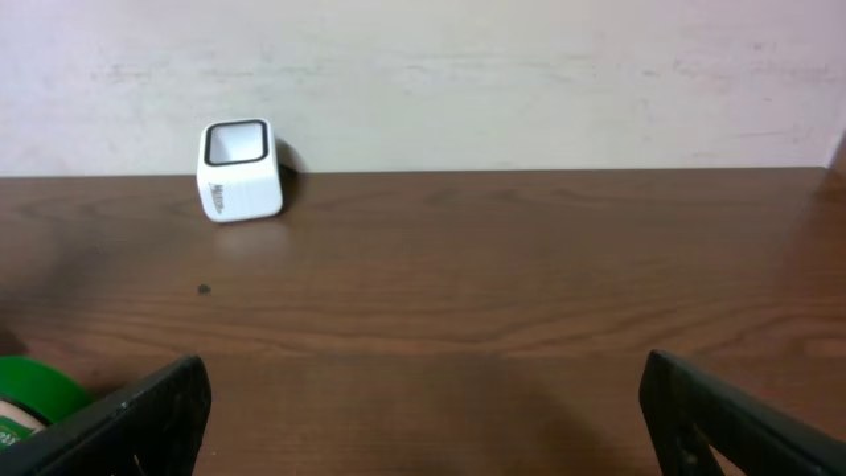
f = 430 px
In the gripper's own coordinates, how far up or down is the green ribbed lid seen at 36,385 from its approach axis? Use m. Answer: Down by 0.098 metres
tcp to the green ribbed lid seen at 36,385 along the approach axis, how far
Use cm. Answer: Approximately 10.3 centimetres
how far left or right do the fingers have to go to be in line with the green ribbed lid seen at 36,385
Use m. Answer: Left by 0.208 metres
